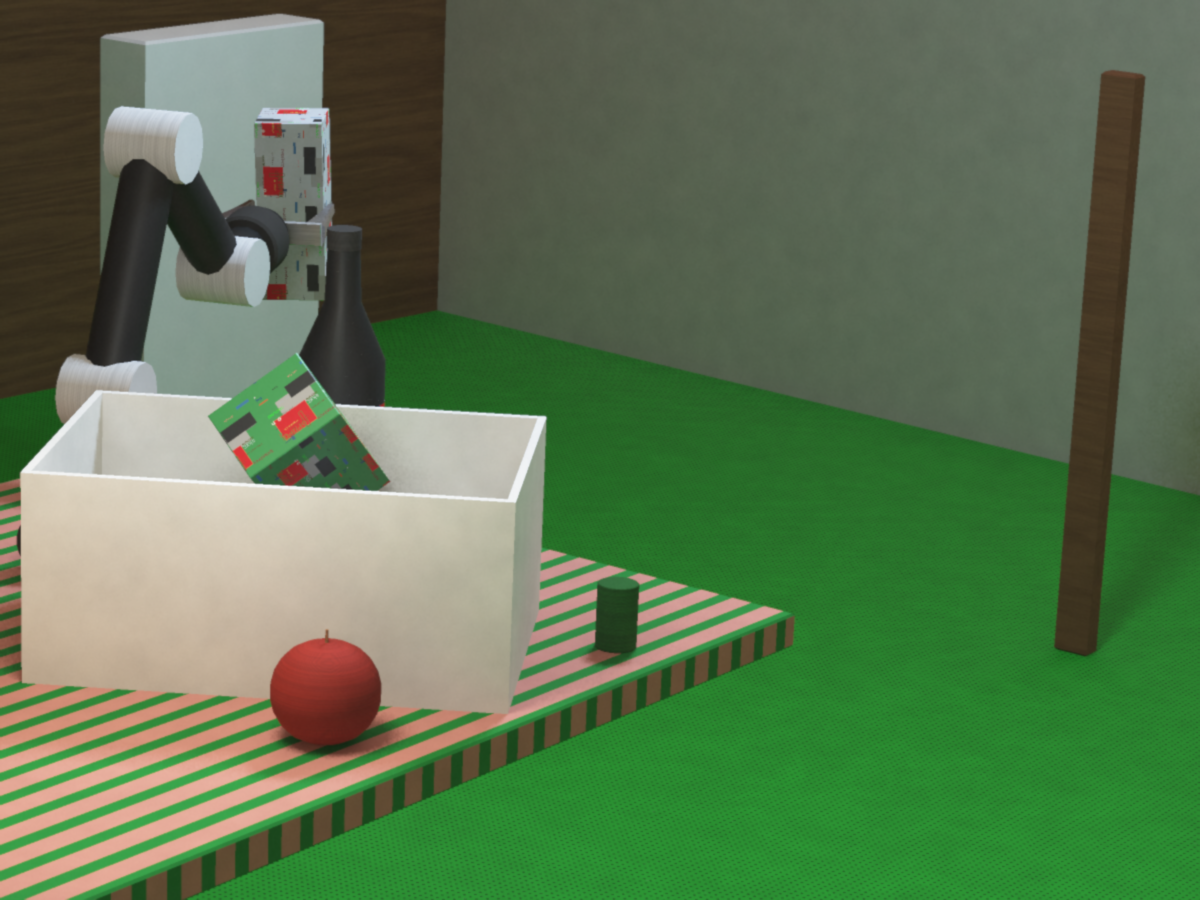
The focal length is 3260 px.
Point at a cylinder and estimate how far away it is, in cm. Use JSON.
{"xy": [616, 614], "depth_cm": 265.2}
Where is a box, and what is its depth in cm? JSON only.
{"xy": [294, 191], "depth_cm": 339.6}
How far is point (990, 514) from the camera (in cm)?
550.6
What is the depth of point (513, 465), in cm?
272.2
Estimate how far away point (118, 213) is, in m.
3.037
